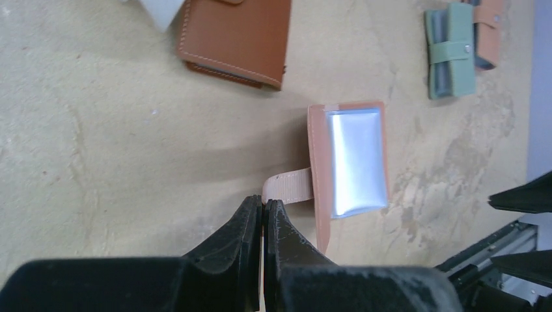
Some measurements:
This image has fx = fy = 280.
camera to the brown card holder at (232, 30) distance pls
Reply in plain English.
About 0.182 m.
The pale strap at (288, 186) width? Reply in plain English.
0.020 m wide.
If I'm looking through this camera, how far away is the pale strap at (288, 186)? Reply in plain English.
It's roughly 0.186 m from the lens.
Figure out the length of the pale strap at (288, 186). Reply in plain English.
Somewhere around 0.033 m.
